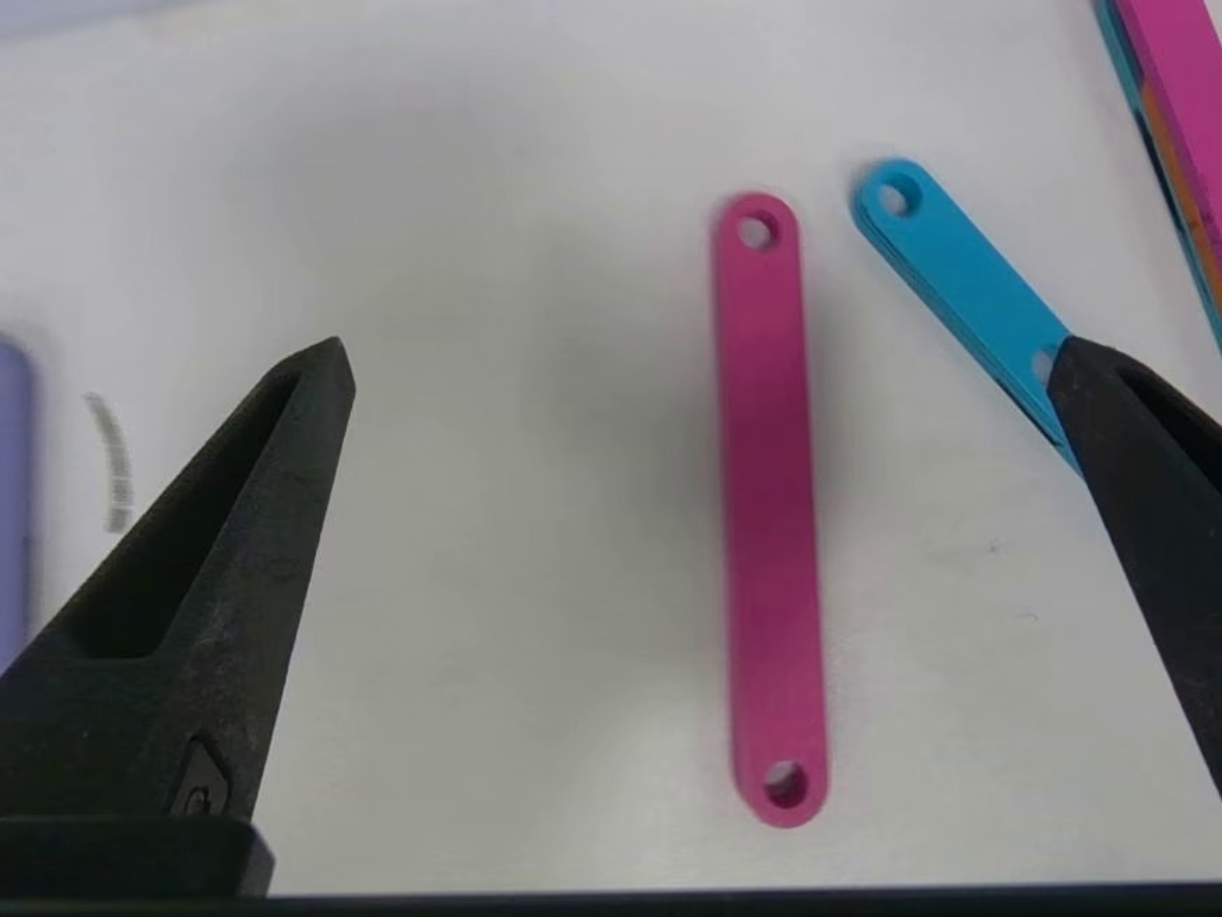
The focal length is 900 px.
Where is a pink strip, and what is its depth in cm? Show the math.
Location: (764, 383)
Edges: (758, 194), (782, 827)
Size in pixels = √((782 - 758)² + (827 - 194)²) = 633 px
True size ≈ 13.1 cm
Depth = focal length × true size / size in pixels = 900 × 13.1 / 633 = 18.6 cm
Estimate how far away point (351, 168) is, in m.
0.19
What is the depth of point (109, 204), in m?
0.18
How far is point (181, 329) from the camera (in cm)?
18.0
